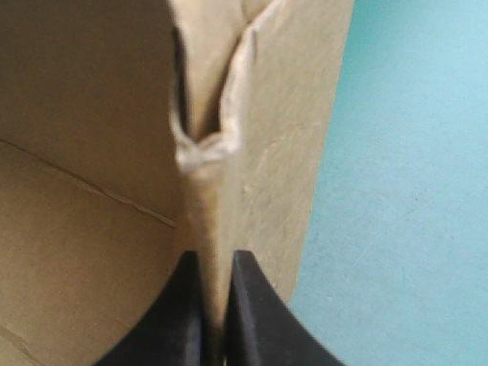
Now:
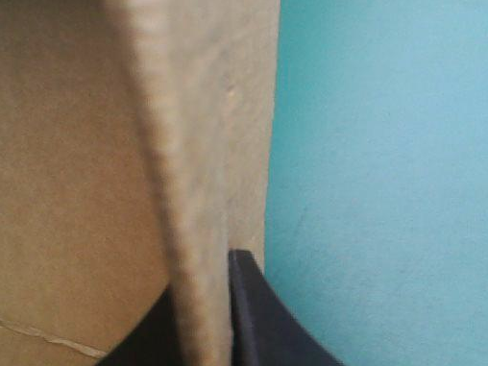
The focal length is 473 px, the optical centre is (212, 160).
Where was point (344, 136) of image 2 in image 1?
[371, 69]
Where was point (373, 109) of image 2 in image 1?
[405, 53]
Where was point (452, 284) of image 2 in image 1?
[462, 220]
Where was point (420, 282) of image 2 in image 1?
[427, 211]
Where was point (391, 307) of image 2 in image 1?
[391, 227]
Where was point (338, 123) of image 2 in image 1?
[367, 57]
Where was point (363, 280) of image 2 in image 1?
[366, 195]
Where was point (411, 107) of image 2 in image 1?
[444, 60]
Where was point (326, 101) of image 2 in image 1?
[358, 37]
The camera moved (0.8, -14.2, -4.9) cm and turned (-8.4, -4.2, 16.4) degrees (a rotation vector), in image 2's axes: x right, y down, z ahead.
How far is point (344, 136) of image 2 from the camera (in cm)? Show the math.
Match in image 1: (371, 69)
Lens distortion: small
With the camera's turn undone = (371, 69) rotated by (8.4, 4.2, -16.4) degrees = (374, -59)
Parallax in y = -59 - 136 = -195 px
Pixels from centre = -59 - 160 = -219 px
Depth = (focal length * move down - pixels from centre * move ahead) / parallax = (473 * (-14.2) - (-219) * (-4.9)) / (-195) = (-6716.6 - 1073.1) / (-195) = -7789.7 / (-195) = 39.9 cm
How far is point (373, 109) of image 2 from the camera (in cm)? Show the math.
Match in image 1: (405, 53)
Lens distortion: small
With the camera's turn undone = (405, 53) rotated by (8.4, 4.2, -16.4) degrees = (406, -88)
Parallax in y = -88 - 109 = -197 px
Pixels from centre = -88 - 160 = -248 px
Depth = (focal length * move down - pixels from centre * move ahead) / parallax = (473 * (-14.2) - (-248) * (-4.9)) / (-197) = (-6716.6 - 1215.2) / (-197) = -7931.8 / (-197) = 40.3 cm
